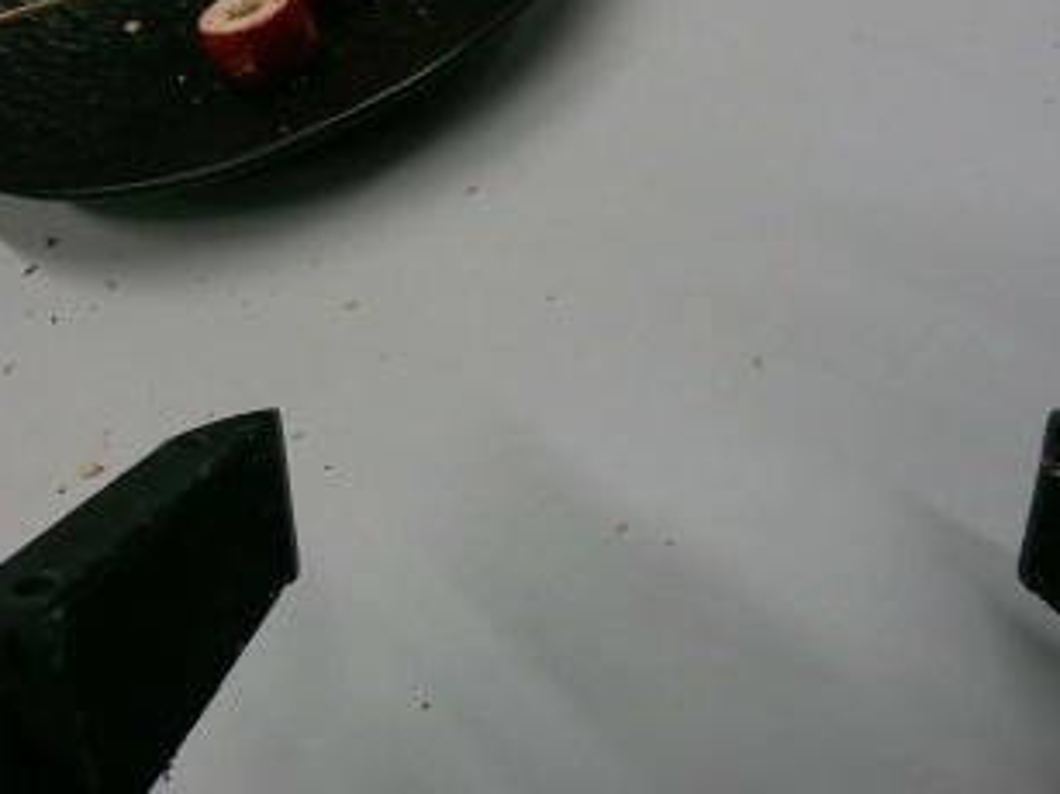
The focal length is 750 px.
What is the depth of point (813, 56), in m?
0.178
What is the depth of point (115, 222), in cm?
19.8
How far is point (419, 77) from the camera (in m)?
0.165
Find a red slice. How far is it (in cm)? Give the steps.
Location: (260, 29)
Opposite edges: (213, 58), (309, 10)
Apparent size = √((309 − 213)² + (58 − 10)²) = 107 px
True size ≈ 2.7 cm
Depth = focal length × true size / apparent size = 750 × 2.7 / 107 = 18.9 cm
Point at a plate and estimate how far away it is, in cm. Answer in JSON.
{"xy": [81, 112], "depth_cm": 20.9}
